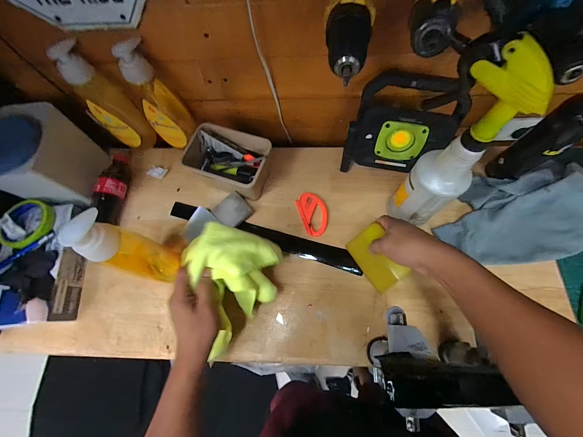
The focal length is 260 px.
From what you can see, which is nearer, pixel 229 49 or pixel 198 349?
pixel 198 349

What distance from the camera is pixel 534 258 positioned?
1.589 ft

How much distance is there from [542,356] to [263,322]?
1.231 ft

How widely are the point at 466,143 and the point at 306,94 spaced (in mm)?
318

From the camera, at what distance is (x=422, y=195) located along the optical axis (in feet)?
1.353

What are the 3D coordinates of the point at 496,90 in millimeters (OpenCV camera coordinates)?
(209, -130, 260)

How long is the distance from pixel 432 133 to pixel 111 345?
28.12 inches

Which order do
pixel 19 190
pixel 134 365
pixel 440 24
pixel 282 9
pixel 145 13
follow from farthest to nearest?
pixel 134 365 > pixel 19 190 > pixel 282 9 > pixel 145 13 > pixel 440 24

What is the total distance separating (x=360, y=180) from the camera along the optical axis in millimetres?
566

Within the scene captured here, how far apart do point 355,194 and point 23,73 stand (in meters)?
0.625

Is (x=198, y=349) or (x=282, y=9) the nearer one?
(x=198, y=349)

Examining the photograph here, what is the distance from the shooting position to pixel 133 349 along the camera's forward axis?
0.474m

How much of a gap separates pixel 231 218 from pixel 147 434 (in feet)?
1.117

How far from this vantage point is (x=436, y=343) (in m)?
0.447

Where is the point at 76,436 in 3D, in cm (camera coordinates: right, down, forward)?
(-105.8, 107.2, 126.0)

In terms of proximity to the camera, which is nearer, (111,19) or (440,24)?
(440,24)

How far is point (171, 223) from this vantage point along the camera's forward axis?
0.544 metres

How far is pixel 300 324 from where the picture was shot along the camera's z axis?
475 millimetres

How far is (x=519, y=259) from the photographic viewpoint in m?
0.486

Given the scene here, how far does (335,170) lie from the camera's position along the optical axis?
589 mm

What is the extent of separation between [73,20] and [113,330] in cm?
52.3

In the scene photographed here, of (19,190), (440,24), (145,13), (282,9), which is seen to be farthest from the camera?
(19,190)

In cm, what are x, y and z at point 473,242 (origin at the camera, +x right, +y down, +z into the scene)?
(35.2, 4.7, 49.5)
